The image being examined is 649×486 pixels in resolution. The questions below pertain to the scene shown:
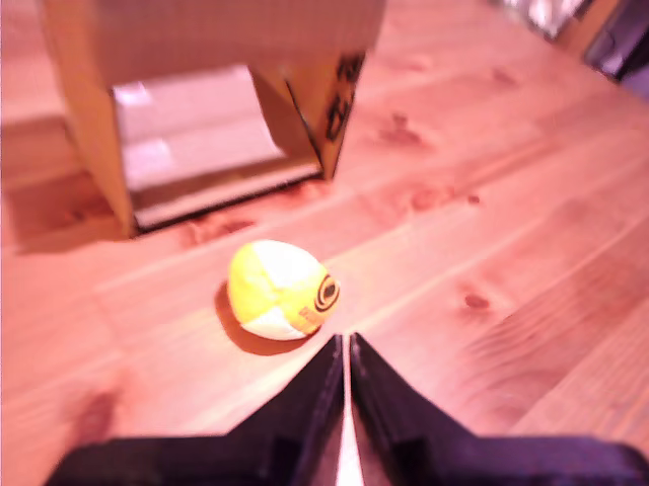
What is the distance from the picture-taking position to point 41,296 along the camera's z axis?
24.2cm

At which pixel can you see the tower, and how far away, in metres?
(202, 102), 0.307 metres

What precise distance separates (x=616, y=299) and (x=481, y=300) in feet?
0.349

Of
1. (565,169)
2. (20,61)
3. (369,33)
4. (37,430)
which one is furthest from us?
(565,169)

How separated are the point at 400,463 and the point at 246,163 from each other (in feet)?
0.900

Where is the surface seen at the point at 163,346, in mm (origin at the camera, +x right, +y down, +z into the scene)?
(-85, 52, 239)

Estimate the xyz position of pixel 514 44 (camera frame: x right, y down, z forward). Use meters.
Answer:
(0.231, -0.252, 0.569)

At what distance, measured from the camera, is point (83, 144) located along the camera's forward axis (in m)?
0.282

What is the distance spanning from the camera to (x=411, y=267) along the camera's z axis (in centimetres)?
30.7

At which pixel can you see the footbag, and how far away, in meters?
(280, 290), 0.219 meters

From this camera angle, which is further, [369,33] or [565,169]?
[565,169]

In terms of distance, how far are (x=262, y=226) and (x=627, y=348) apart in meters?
0.252

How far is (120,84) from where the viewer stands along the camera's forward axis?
8.12 inches

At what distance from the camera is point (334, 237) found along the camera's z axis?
0.311 m

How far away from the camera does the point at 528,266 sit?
32.9cm

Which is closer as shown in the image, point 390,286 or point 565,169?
point 390,286

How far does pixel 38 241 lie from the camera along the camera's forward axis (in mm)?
263

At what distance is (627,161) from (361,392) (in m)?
0.466

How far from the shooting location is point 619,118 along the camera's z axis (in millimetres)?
499
